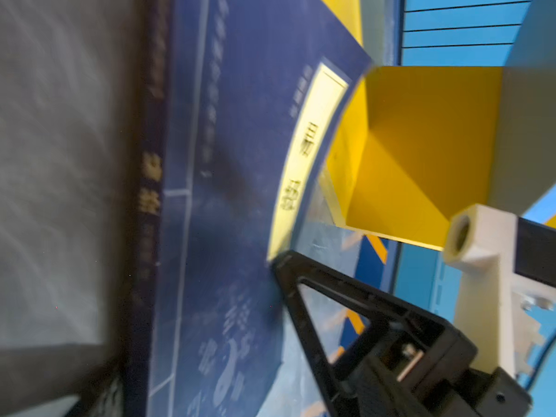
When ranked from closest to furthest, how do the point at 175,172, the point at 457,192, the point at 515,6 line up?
the point at 175,172 → the point at 457,192 → the point at 515,6

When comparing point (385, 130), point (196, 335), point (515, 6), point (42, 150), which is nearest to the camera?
point (42, 150)

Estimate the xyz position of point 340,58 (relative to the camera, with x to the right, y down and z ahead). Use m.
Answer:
(0.030, -0.070, 0.157)

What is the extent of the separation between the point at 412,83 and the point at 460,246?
0.795 feet

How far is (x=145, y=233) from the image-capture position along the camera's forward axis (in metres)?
0.09

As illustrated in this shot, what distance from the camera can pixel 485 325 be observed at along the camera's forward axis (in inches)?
6.45

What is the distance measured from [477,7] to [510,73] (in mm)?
221

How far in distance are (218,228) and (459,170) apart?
0.966ft

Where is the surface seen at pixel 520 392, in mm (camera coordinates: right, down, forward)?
(87, 62, 126)

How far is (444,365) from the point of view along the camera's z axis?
0.14m

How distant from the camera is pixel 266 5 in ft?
0.32

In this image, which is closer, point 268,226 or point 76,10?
point 76,10

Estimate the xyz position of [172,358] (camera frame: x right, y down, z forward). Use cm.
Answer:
(-3.6, 4.6, 10.2)

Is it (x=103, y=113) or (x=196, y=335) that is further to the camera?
(x=196, y=335)

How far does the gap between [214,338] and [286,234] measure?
75 millimetres

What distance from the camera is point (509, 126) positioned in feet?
0.94

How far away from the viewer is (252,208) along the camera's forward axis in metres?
0.13

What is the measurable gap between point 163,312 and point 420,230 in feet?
0.93

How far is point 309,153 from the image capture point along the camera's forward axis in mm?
173

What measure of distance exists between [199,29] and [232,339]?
117 millimetres

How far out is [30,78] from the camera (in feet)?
0.18

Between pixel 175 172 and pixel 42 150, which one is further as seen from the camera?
pixel 175 172

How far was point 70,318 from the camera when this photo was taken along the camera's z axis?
0.244 ft
